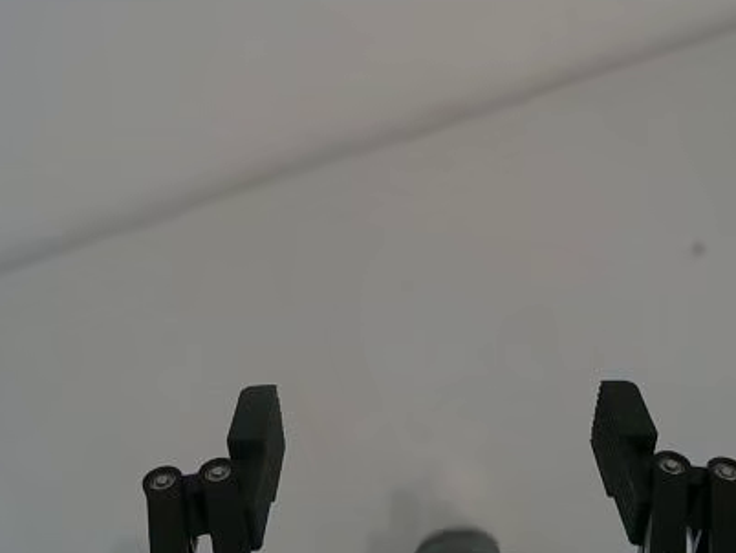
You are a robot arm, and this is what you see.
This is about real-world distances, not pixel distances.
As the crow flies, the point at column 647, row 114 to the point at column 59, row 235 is 41.0 cm.
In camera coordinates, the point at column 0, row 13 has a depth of 35.3 cm.
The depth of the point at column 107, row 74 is 39.1 cm.
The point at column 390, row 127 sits 49.3 cm from the camera.
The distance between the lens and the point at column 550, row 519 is 28.4 cm.
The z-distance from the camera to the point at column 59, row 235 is 43.7 cm.
